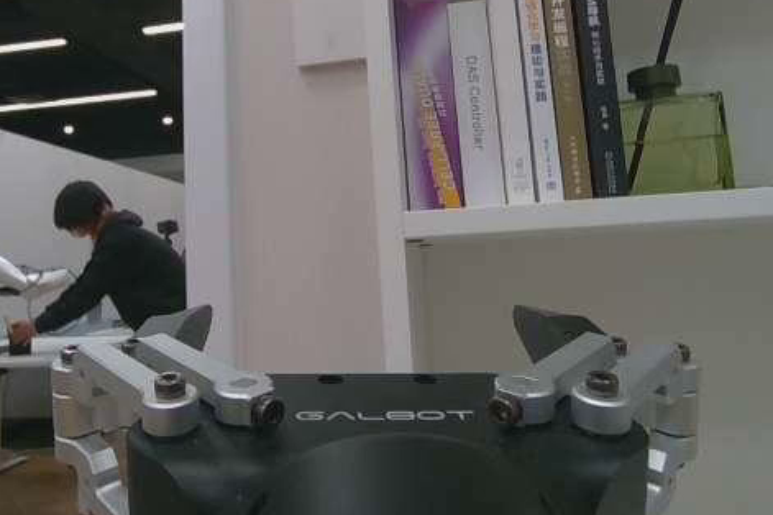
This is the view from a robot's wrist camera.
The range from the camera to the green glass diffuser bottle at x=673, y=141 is 52.0 cm.
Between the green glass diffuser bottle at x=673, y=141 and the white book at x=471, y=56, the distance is 18.1 cm.
